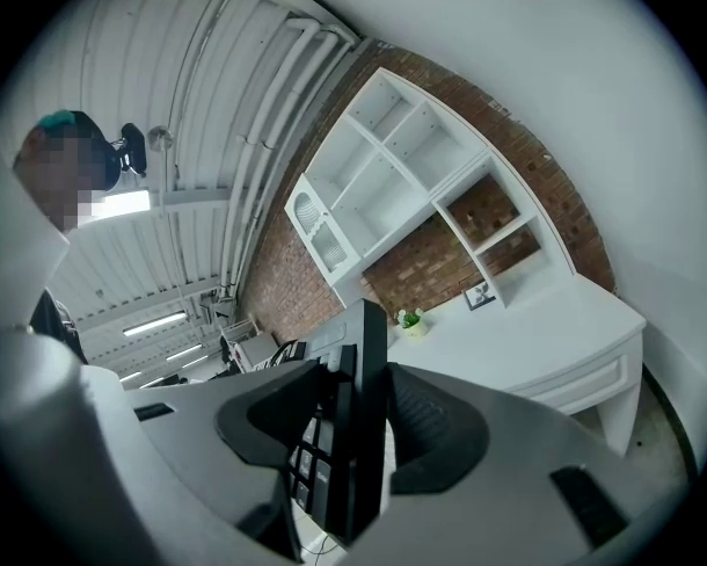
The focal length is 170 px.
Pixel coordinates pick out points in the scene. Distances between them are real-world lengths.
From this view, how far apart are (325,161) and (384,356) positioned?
1.09m

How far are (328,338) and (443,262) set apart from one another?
886 mm

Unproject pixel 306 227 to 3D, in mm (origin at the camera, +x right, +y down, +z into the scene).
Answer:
(-290, -339, 1032)

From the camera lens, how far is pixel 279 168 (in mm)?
1406

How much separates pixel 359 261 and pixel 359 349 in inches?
31.13

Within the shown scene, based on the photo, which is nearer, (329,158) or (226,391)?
(226,391)

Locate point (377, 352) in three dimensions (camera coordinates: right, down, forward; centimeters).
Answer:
(1.4, 4.0, 9.8)

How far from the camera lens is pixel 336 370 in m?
0.09

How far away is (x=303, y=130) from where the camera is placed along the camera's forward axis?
1150 millimetres

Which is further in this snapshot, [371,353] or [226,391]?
[371,353]

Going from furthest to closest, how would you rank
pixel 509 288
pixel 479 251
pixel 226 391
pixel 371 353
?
1. pixel 509 288
2. pixel 479 251
3. pixel 371 353
4. pixel 226 391

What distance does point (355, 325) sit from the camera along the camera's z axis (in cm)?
10.5

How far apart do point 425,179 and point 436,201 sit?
0.869ft

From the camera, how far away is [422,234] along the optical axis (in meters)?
0.88

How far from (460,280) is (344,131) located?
97.9cm

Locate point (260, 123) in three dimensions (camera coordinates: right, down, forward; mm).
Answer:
(-680, -1148, 902)

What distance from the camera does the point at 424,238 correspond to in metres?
0.88

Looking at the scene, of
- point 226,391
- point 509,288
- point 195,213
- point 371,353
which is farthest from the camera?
point 195,213

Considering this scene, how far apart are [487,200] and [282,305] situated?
226.1 centimetres

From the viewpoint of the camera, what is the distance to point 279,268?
1.94m

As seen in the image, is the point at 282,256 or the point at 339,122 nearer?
the point at 339,122

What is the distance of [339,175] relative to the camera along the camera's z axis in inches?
39.66

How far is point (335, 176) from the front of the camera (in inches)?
40.12
